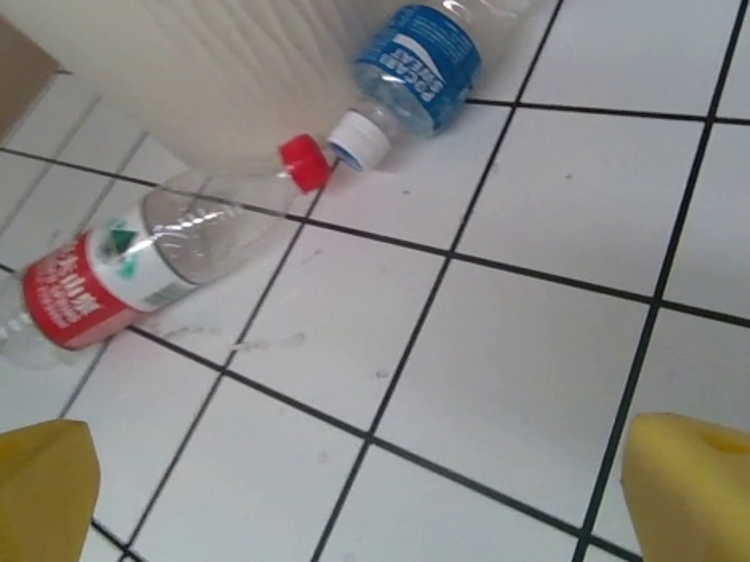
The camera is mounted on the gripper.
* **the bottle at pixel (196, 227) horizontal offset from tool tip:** left: 9 cm
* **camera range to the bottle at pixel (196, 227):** 37 cm
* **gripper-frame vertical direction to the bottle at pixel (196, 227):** down
